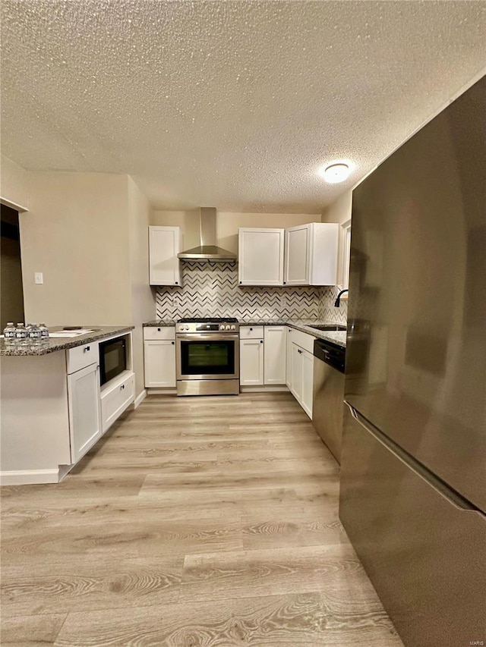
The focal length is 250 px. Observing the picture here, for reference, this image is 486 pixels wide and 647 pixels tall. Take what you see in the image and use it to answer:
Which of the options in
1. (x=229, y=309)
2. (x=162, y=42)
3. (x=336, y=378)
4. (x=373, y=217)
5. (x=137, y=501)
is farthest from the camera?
(x=229, y=309)

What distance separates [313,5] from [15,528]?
284cm

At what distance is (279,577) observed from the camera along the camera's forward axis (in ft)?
3.56

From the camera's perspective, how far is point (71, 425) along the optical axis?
1.64m

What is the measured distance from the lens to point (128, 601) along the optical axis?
99 cm

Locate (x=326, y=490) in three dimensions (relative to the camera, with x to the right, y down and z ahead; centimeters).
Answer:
(52, 105, 160)

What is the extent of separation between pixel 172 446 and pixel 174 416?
0.59 m

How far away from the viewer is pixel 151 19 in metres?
1.15

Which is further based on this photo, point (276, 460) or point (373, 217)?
point (276, 460)

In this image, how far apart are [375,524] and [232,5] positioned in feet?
7.30

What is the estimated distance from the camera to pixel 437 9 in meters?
1.09

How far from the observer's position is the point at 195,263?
373 cm

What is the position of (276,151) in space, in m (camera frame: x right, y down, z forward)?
(0.29, -1.45, 2.15)

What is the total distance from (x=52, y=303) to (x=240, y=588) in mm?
2891

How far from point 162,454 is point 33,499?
2.55 feet

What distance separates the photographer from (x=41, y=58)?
1.35 m

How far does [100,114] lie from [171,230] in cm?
161

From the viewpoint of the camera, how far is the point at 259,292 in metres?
3.86

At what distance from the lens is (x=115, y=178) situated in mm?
2623

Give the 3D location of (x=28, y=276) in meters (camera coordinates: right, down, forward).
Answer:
(-2.23, -0.49, 2.64)

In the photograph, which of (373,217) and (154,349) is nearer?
(373,217)

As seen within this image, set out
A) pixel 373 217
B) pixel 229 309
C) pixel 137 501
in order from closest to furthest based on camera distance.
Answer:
pixel 373 217 < pixel 137 501 < pixel 229 309

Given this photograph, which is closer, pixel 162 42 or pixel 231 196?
pixel 162 42
